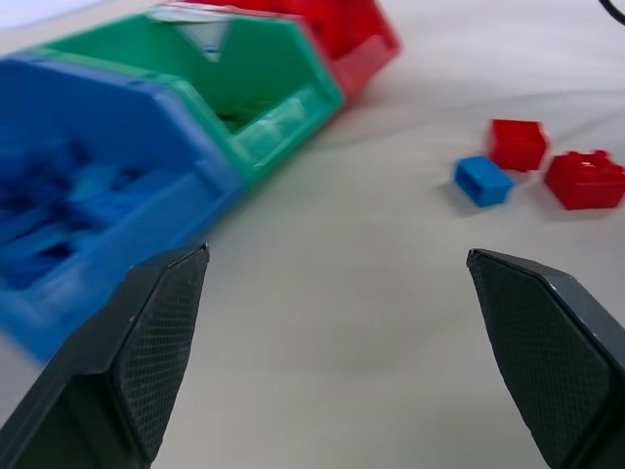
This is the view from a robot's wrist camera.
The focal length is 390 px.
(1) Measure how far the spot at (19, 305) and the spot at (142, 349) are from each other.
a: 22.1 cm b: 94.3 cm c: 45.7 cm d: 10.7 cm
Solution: d
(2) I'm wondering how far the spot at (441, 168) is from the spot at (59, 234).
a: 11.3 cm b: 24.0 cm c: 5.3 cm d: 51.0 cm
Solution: b
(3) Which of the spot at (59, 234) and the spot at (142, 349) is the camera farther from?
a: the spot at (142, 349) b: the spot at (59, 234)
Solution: b
